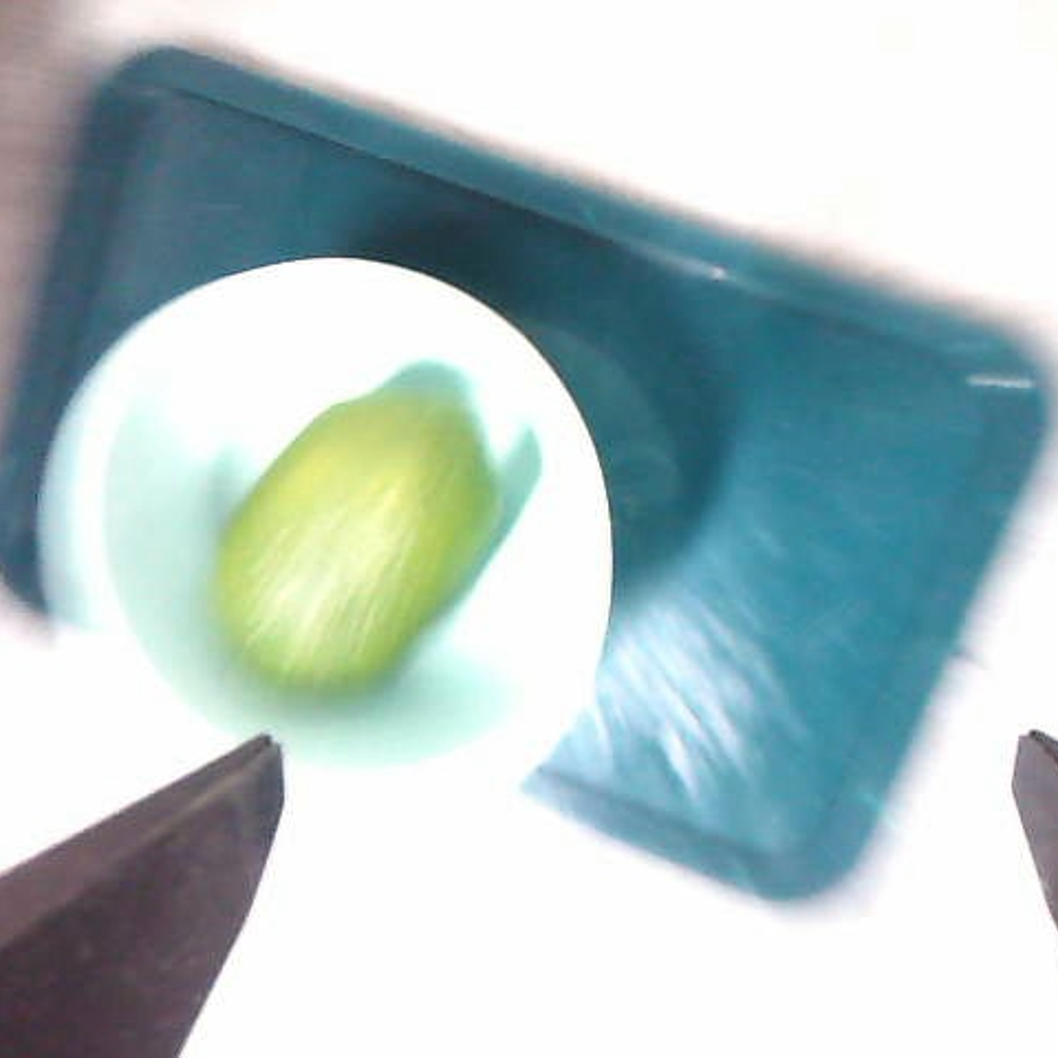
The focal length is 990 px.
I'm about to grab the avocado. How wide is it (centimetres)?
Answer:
5 cm
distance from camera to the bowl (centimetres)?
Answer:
22 cm
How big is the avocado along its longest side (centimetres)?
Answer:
8 cm
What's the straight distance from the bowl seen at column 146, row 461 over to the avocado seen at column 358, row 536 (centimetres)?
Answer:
5 cm
